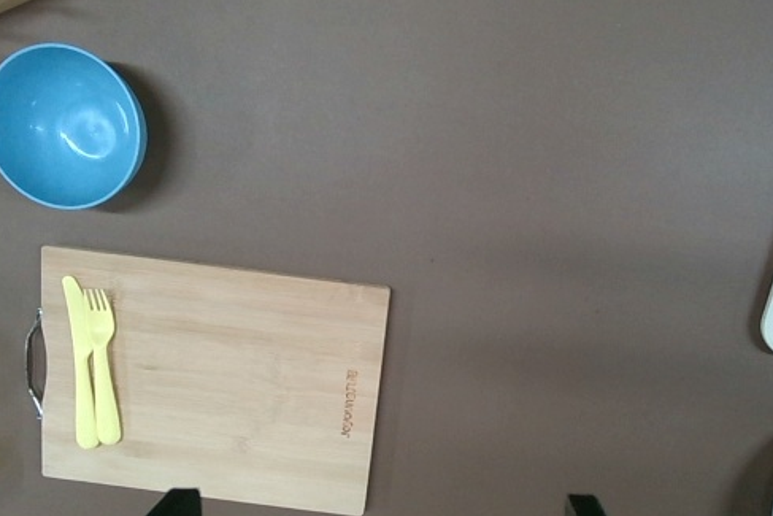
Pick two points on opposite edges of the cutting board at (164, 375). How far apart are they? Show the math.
Real size ≈ 32.5 cm
Edge pixels: (46, 361), (377, 402)
Size in pixels = √((377 - 46)² + (402 - 361)²) = 334 px
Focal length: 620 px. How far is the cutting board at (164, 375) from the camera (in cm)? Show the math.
Distance = focal length × real size / size in pixels = 620 × 32.5 / 334 = 60.3 cm
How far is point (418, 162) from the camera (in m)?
0.568
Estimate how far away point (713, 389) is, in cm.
61.1
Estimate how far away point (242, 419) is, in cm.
60.6
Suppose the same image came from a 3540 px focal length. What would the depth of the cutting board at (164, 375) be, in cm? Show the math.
Distance = focal length × real size / size in pixels = 3540 × 32.5 / 334 = 344.5 cm
